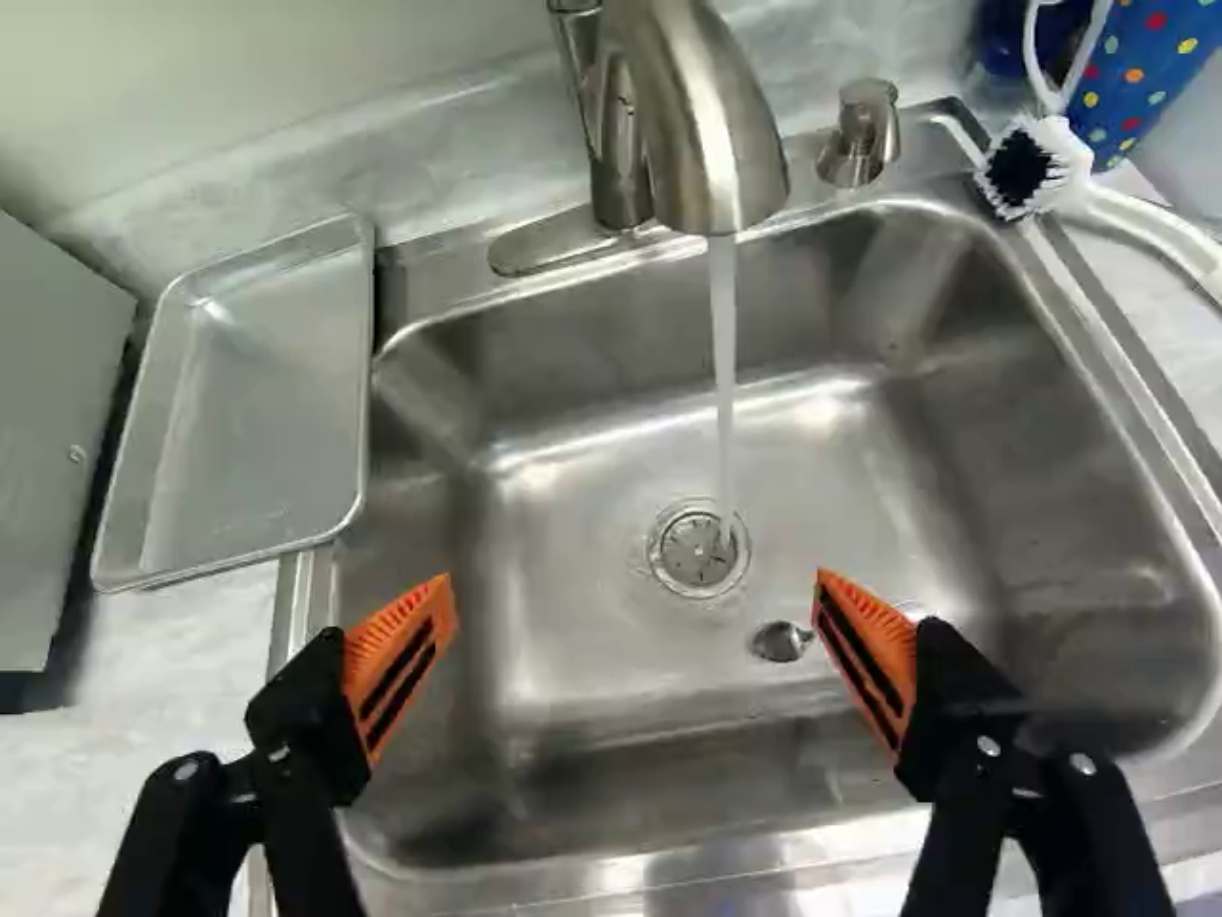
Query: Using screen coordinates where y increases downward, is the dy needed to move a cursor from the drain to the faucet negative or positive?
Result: Negative.
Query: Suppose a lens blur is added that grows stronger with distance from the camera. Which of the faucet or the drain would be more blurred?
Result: The drain.
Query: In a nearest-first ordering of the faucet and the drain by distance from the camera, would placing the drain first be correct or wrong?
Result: Wrong.
